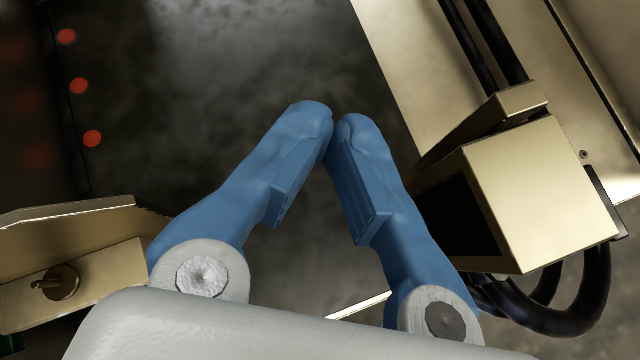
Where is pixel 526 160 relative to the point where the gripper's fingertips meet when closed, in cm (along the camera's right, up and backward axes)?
(10.7, -0.7, -6.3)

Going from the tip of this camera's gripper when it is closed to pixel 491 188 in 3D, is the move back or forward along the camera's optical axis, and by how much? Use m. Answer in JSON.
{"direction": "forward", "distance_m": 0.059}

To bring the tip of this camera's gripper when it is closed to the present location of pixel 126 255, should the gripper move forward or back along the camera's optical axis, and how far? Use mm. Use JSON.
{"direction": "forward", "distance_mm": 161}

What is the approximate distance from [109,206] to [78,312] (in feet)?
0.71

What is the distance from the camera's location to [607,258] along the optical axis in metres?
0.38

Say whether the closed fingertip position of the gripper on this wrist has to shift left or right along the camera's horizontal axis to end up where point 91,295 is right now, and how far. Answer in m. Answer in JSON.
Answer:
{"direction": "left", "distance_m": 0.184}

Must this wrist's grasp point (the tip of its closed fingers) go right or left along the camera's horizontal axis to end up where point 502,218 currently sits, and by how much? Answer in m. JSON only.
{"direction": "right", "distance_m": 0.091}

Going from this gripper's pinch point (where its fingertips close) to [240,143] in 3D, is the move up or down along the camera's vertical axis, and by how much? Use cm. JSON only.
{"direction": "up", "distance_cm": 3.1}

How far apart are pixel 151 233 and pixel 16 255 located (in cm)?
9.2

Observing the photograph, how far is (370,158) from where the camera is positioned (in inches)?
4.10

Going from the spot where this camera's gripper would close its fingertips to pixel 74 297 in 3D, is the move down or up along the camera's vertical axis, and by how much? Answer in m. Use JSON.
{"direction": "down", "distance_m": 0.110}

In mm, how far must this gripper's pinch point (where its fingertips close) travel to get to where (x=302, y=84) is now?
379

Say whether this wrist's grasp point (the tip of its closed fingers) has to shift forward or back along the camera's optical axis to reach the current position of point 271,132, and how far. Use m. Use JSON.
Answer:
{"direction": "back", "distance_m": 0.021}

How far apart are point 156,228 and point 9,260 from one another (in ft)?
0.30

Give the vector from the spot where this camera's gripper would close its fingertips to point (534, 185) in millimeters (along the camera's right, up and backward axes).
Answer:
(110, -20, -60)

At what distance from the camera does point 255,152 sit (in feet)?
0.31

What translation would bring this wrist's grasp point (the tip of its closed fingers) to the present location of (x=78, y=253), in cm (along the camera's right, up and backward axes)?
(-19.4, -7.5, -15.2)

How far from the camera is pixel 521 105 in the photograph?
18.9cm

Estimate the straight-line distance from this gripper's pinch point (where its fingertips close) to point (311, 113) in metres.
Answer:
0.02

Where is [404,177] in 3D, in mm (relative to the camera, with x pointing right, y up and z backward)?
(90, 3, -368)
